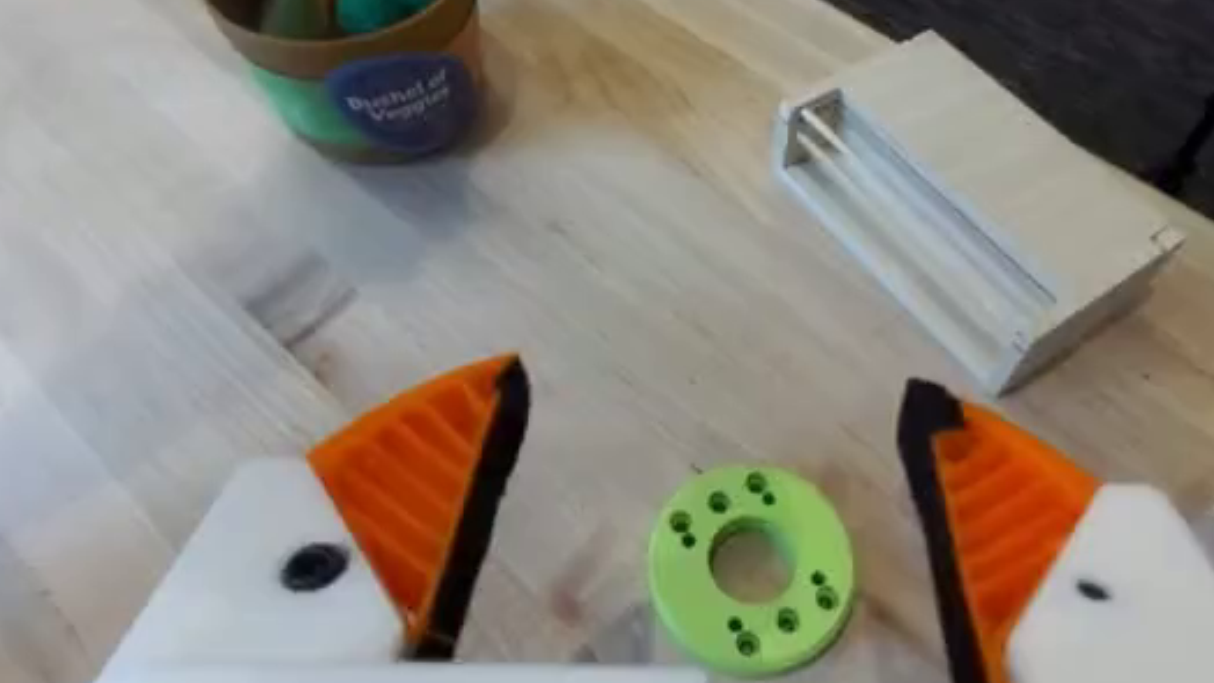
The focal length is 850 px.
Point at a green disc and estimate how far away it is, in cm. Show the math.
Position in the image: (756, 637)
Edges: (751, 468), (751, 674)
Size in the image = 674 - 468 = 206 px
True size ≈ 8.7 cm
Depth = focal length * true size / size in the image = 850 * 8.7 / 206 = 35.9 cm
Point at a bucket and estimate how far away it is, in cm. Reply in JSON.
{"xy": [374, 93], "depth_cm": 43.1}
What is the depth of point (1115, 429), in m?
0.416
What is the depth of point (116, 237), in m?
0.460
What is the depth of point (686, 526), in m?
0.375
